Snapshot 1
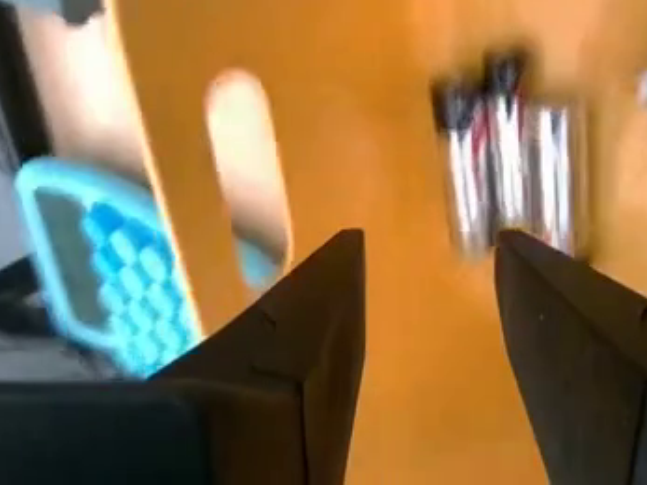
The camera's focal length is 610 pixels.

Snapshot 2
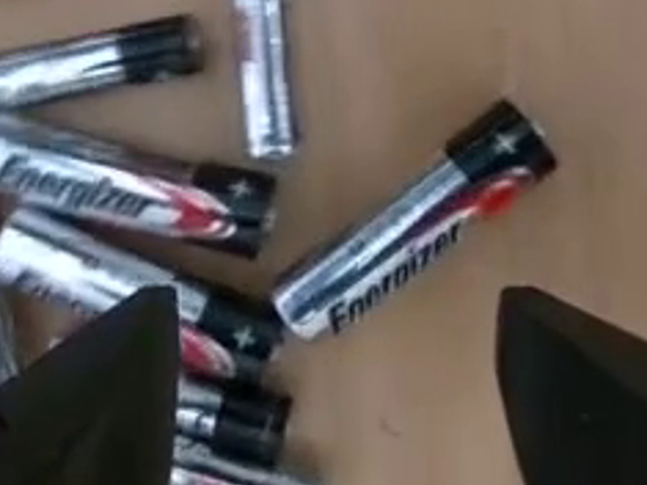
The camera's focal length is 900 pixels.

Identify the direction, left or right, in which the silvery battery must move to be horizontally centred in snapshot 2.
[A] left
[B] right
A
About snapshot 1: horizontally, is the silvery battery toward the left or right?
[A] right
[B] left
A
